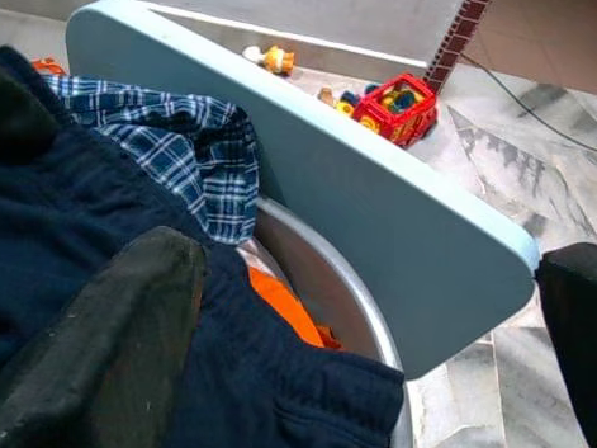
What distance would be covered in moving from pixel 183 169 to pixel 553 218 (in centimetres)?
118.1

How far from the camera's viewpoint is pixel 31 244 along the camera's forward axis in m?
0.19

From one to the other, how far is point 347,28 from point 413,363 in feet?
3.57

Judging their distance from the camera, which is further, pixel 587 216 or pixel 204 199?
pixel 587 216

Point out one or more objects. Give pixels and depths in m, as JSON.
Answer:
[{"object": "round basin", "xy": [353, 310], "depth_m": 0.306}]

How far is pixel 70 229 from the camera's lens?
19.9cm

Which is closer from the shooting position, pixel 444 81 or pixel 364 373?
pixel 364 373

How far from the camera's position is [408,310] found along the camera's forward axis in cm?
35.4

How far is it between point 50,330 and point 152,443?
0.02 meters

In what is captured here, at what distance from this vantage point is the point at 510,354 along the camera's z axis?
3.245ft

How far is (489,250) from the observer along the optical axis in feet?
0.97

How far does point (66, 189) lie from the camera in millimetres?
222

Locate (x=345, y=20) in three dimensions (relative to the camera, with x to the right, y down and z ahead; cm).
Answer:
(11.4, -49.4, 127.9)

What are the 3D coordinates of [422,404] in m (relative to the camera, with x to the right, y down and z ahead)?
(0.218, 0.318, 0.893)

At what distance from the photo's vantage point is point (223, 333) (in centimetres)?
23.0

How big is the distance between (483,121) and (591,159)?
34.0 centimetres

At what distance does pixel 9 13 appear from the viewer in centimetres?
122.8

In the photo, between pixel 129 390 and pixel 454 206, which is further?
pixel 454 206
